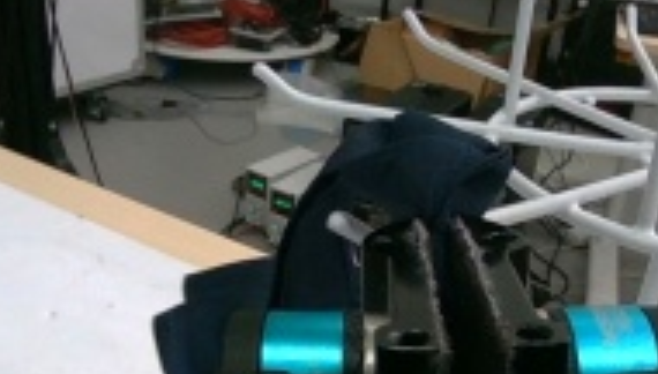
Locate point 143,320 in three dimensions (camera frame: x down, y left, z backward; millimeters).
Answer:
(79, 109, -442)

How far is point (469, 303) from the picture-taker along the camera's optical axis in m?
0.090

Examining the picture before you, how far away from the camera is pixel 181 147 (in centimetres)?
235.9

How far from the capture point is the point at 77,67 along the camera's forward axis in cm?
260.4

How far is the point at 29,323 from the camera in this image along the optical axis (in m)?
0.431

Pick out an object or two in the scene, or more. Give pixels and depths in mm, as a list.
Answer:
- fabric (406,188): 118 mm

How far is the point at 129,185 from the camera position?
2095 millimetres

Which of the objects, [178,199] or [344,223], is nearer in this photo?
[344,223]

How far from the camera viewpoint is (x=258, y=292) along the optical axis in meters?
0.156

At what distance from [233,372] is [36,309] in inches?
15.77

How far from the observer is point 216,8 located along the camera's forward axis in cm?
308.3

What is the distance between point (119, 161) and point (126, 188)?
7.26 inches

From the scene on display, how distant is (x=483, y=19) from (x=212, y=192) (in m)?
1.502

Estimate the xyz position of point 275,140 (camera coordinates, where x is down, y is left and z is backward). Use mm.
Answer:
(-146, 170, -2472)

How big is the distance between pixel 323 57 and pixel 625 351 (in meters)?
3.223

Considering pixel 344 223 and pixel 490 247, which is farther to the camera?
pixel 344 223

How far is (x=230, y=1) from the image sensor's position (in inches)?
119.72

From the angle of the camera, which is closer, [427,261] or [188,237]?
[427,261]
